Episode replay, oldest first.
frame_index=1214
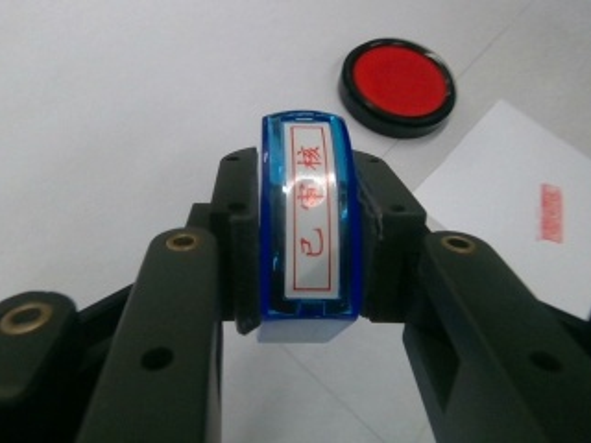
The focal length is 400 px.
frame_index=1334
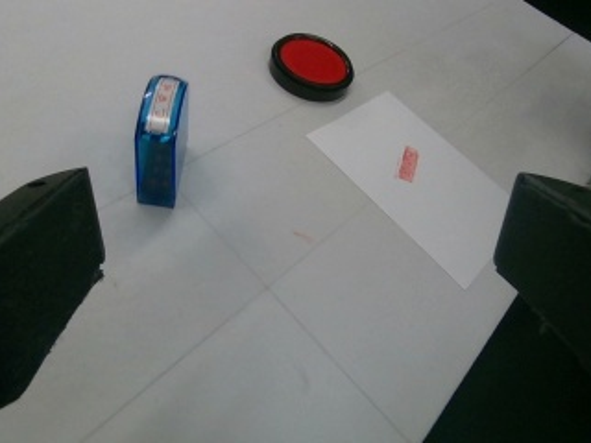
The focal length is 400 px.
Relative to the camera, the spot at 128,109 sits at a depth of 26cm.
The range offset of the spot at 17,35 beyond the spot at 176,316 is 7cm.
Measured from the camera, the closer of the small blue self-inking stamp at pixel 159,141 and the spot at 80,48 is the small blue self-inking stamp at pixel 159,141.
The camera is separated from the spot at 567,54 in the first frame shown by 29cm.
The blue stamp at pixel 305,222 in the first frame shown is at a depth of 9cm.
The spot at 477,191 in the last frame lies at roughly 31cm from the camera.
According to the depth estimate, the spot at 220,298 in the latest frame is 21cm from the camera.
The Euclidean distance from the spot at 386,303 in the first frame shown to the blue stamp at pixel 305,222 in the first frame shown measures 3cm.
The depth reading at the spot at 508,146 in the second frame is 36cm.
